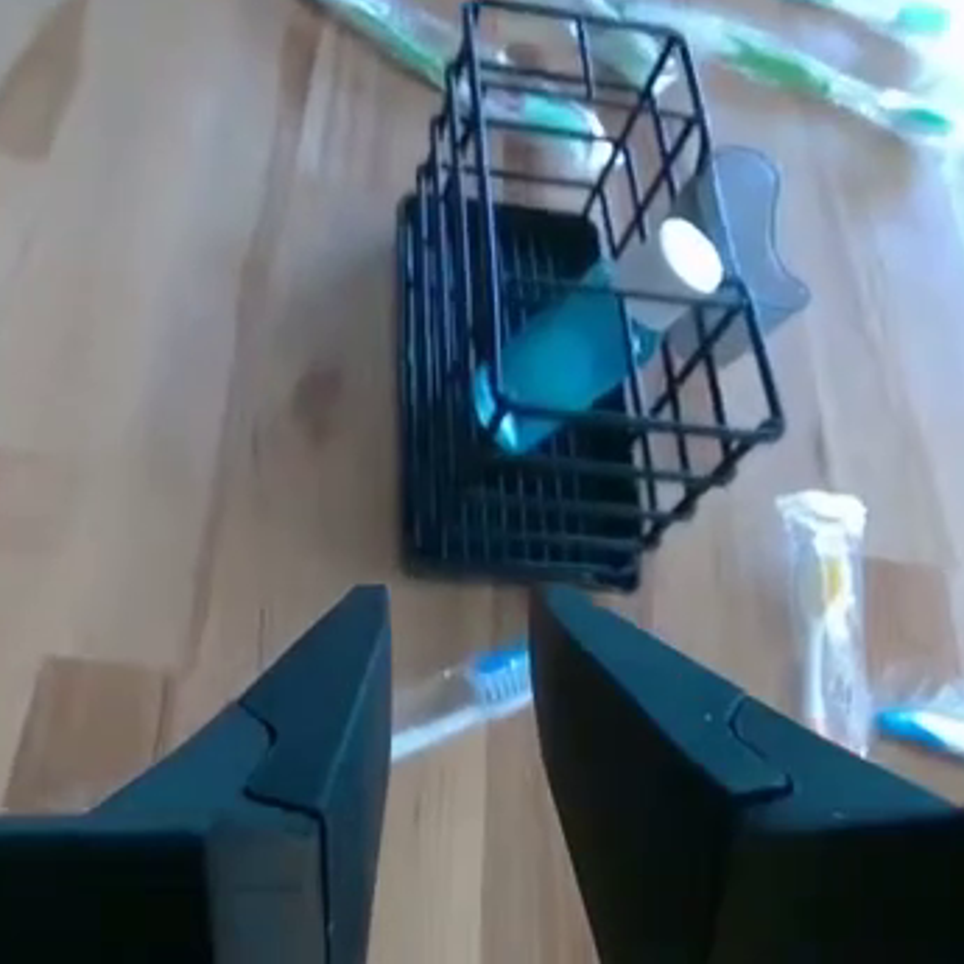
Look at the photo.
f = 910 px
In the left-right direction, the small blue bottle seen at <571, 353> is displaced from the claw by 4.5 centimeters right.
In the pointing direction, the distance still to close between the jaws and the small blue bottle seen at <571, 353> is 17.2 centimeters.
